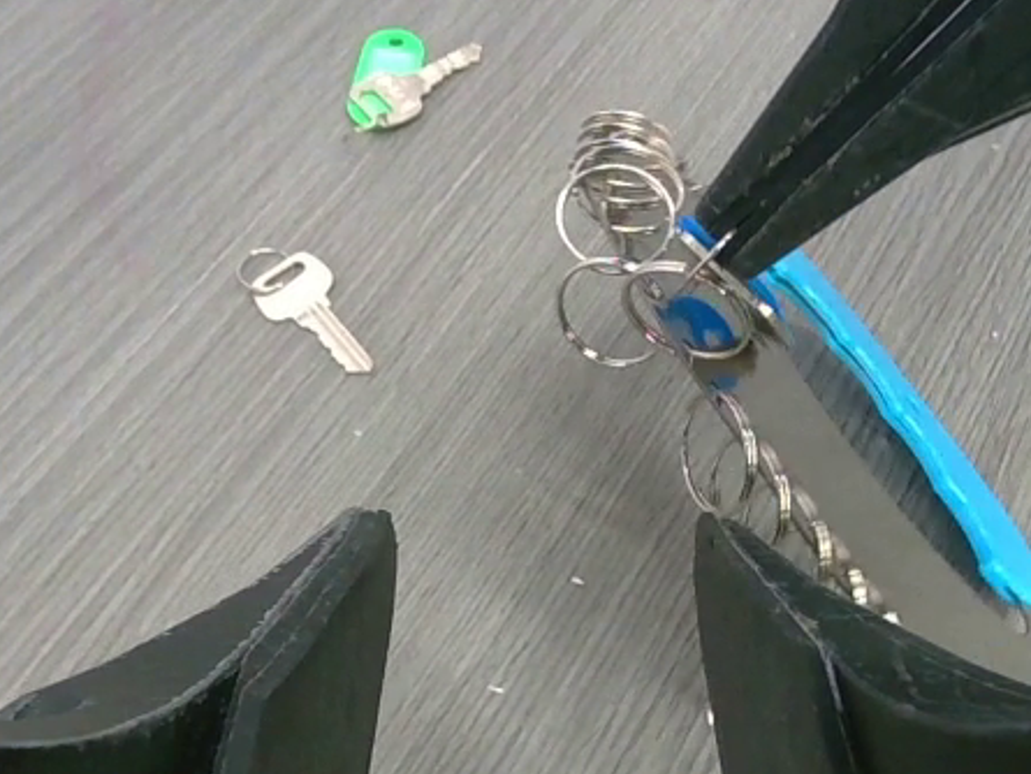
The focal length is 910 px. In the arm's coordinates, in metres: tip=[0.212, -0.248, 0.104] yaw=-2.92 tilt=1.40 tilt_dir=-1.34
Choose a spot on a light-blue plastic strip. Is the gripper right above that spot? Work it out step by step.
Light-blue plastic strip: at (907, 427)
Spot straight below the gripper: (578, 676)
Offset right in the picture ≈ 0.088 m
Offset up in the picture ≈ 0.059 m
Picture right, in the arm's axes = (cos(yaw), sin(yaw)) = (cos(-2.92), sin(-2.92)) = (-0.976, -0.220)
Picture up, in the arm's axes = (-sin(yaw), cos(yaw)) = (0.220, -0.976)
Move = offset right × picture right + offset up × picture up = 0.088 × (-0.976, -0.220) + 0.059 × (0.220, -0.976) = (-0.073, -0.077) m
Target = tip + move = (0.212, -0.248) + (-0.073, -0.077) = (0.139, -0.325) m
Distance to move = √((-0.073)² + (-0.077)²) = 0.106 m
Lined up (within 0.02 m)? 0.106 ≥ 0.02, so no
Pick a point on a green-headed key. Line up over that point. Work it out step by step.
Green-headed key: at (388, 79)
Spot straight below the gripper: (578, 676)
Offset right in the picture ≈ -0.064 m
Offset up in the picture ≈ 0.209 m
Picture right, in the arm's axes = (cos(yaw), sin(yaw)) = (cos(-2.92), sin(-2.92)) = (-0.976, -0.220)
Picture up, in the arm's axes = (-sin(yaw), cos(yaw)) = (0.220, -0.976)
Move = offset right × picture right + offset up × picture up = -0.064 × (-0.976, -0.220) + 0.209 × (0.220, -0.976) = (0.108, -0.190) m
Target = tip + move = (0.212, -0.248) + (0.108, -0.190) = (0.320, -0.438) m
Distance to move = √(0.108² + (-0.190)²) = 0.219 m
Lined up already (within 0.02 m)? 0.219 ≥ 0.02, so no
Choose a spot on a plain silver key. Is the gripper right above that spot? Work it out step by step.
Plain silver key: at (309, 304)
Spot straight below the gripper: (578, 676)
Offset right in the picture ≈ -0.082 m
Offset up in the picture ≈ 0.116 m
Picture right, in the arm's axes = (cos(yaw), sin(yaw)) = (cos(-2.92), sin(-2.92)) = (-0.976, -0.220)
Picture up, in the arm's axes = (-sin(yaw), cos(yaw)) = (0.220, -0.976)
Move = offset right × picture right + offset up × picture up = -0.082 × (-0.976, -0.220) + 0.116 × (0.220, -0.976) = (0.106, -0.095) m
Target = tip + move = (0.212, -0.248) + (0.106, -0.095) = (0.318, -0.343) m
Distance to move = √(0.106² + (-0.095)²) = 0.142 m
Lined up (within 0.02 m)? 0.142 ≥ 0.02, so no
